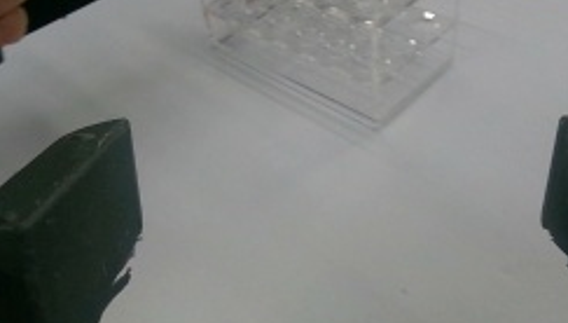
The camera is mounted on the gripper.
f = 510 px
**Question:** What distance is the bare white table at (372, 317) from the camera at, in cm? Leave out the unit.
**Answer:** 21.5

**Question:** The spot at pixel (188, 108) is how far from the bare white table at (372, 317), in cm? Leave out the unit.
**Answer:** 18.0

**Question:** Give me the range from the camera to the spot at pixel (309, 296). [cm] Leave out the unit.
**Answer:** 22.6

